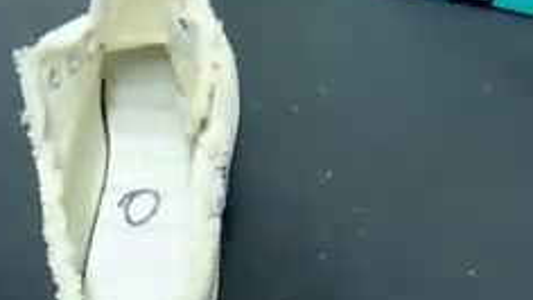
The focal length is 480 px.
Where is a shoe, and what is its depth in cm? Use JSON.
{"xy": [136, 179], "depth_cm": 27.3}
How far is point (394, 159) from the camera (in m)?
0.31
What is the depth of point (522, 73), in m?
0.40
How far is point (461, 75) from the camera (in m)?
0.38
